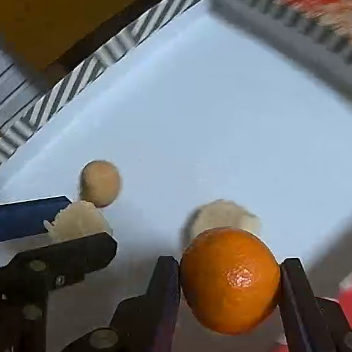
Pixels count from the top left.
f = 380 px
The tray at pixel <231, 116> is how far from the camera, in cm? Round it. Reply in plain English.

Relative to the camera, the tray at pixel <231, 116> sits at a depth of 23 cm.

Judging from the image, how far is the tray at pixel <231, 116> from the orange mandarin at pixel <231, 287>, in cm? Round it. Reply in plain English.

The real-world distance between the tray at pixel <231, 116> and the orange mandarin at pixel <231, 287> is approximately 15 cm.

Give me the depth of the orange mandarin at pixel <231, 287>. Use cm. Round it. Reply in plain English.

The depth of the orange mandarin at pixel <231, 287> is 11 cm.

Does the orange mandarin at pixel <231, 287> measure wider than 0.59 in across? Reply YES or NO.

YES

